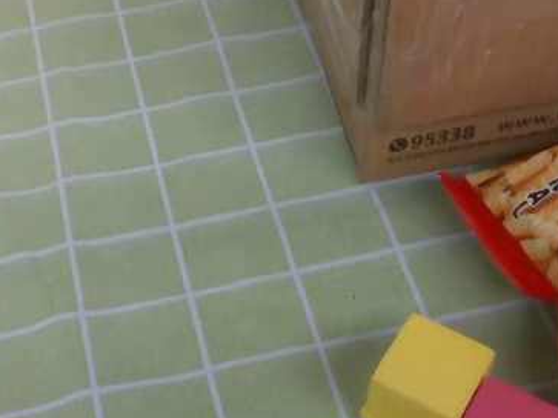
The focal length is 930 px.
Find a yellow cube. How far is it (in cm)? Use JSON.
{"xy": [425, 383], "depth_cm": 34.1}
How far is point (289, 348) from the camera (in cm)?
39.4
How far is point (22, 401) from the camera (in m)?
0.39
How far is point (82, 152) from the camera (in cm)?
46.8
